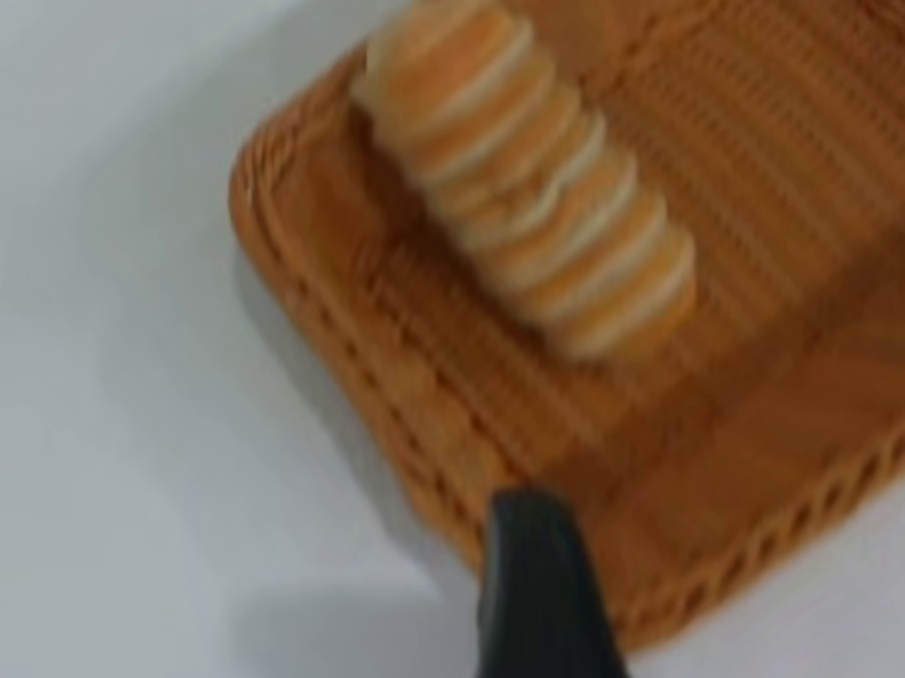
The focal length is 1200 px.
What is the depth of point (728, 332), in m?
0.415
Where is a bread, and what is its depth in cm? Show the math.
Location: (515, 166)
Edge pixels: (402, 16), (655, 346)
Size in the image = √((655 - 402)² + (346 - 16)²) = 416 px
True size ≈ 13.5 cm
Distance = focal length × true size / size in the image = 1200 × 13.5 / 416 = 38.9 cm
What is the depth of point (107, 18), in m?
0.472
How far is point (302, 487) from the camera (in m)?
0.407
